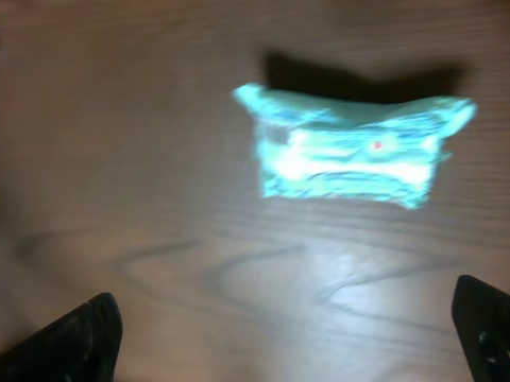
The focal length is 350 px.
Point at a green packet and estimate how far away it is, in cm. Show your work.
Location: (354, 150)
Edge pixels: (348, 198), (354, 103)
Apparent size = √((354 − 348)² + (198 − 103)²) = 95 px
Real size ≈ 5.6 cm
Distance from the camera = focal length × real size / apparent size = 350 × 5.6 / 95 = 20.6 cm
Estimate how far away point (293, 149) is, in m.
0.197
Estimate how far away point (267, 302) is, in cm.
29.4
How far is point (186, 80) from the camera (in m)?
0.239
